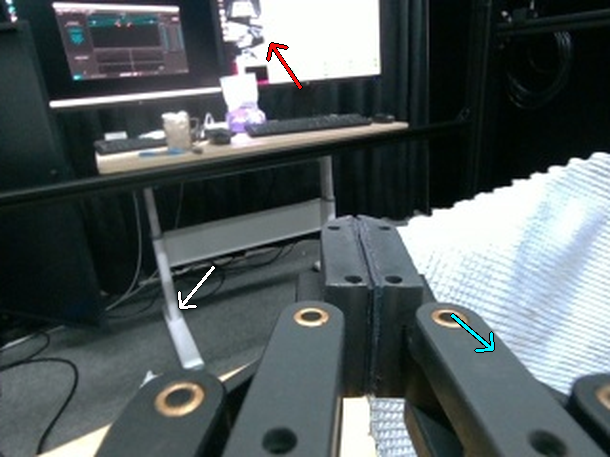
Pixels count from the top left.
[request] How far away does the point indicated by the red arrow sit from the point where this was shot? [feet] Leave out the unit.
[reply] 5.0
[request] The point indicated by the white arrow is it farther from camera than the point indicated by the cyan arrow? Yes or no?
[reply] yes
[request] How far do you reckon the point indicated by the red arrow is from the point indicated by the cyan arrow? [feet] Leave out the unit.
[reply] 5.4
